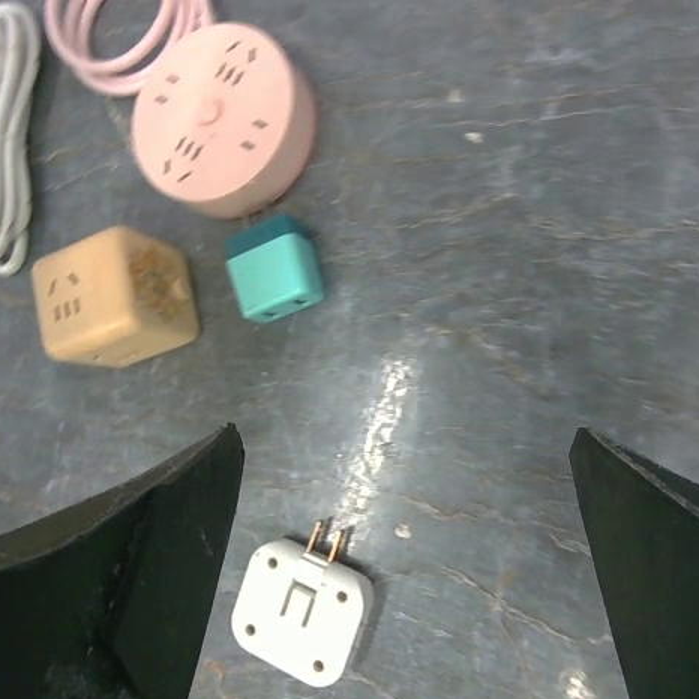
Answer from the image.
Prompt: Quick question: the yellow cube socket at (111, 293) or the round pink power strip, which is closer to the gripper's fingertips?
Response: The yellow cube socket.

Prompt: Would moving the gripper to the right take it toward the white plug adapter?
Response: No.

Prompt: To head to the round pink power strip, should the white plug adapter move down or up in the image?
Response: Up.

